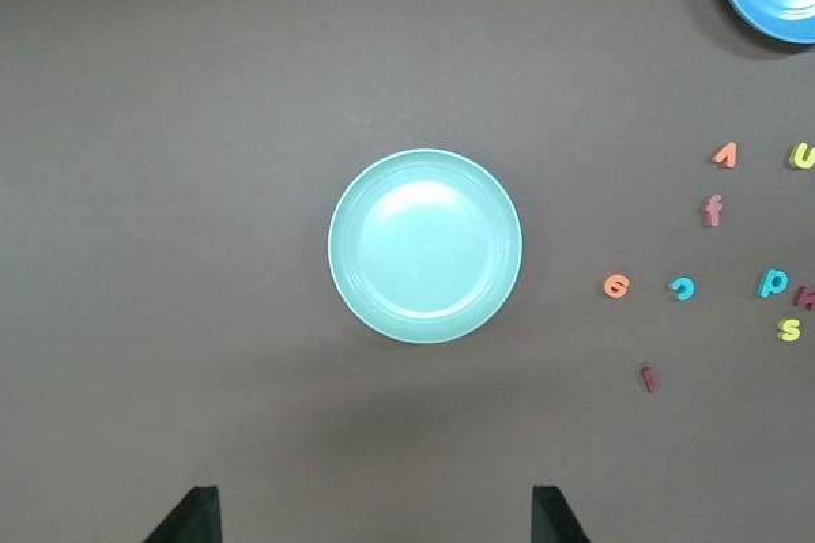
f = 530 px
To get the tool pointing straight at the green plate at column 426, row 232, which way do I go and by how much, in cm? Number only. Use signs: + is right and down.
[+3, -10]

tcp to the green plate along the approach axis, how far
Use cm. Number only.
40

